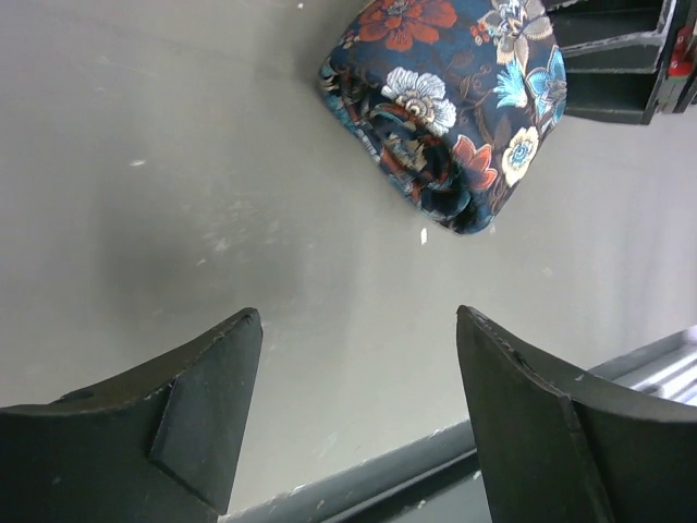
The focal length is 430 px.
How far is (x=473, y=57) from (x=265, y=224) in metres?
0.100

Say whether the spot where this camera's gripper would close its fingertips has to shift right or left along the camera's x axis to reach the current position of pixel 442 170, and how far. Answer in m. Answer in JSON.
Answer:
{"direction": "right", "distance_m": 0.037}

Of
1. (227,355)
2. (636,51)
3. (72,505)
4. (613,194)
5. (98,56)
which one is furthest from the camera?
(613,194)

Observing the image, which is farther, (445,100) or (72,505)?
(445,100)

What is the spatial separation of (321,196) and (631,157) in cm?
35.6

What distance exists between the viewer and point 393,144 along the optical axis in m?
0.189

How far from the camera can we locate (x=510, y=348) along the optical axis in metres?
0.103

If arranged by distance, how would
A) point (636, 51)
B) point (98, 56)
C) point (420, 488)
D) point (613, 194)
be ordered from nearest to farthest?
point (98, 56) → point (636, 51) → point (420, 488) → point (613, 194)

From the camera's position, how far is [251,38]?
16.3 cm

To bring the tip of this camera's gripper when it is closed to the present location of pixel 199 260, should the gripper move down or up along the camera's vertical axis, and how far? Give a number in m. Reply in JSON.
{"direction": "up", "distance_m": 0.020}

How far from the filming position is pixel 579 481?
6.5cm

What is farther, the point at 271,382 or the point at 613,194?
the point at 613,194

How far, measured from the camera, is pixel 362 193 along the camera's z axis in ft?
0.672

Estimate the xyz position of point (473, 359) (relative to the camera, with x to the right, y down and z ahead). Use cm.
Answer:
(3.5, 2.9, 12.5)

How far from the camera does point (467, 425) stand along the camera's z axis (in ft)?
0.913

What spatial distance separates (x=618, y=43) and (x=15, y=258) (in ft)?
0.726

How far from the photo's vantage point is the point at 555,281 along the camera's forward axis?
0.332m

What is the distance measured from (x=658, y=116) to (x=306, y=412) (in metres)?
0.465

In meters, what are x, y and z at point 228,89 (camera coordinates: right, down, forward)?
(-0.048, -0.065, 0.160)

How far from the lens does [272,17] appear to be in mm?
168

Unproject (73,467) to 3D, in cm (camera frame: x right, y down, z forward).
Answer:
(-3.7, 2.7, 5.6)

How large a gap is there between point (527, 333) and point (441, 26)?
0.777 feet

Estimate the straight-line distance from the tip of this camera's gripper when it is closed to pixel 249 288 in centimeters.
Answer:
5.1

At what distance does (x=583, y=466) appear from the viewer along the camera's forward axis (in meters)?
0.064

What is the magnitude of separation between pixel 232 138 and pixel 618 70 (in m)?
0.159

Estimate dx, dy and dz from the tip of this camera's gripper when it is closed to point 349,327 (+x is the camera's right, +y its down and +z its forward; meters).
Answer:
(-0.003, 0.013, 0.059)

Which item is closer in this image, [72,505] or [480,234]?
[72,505]
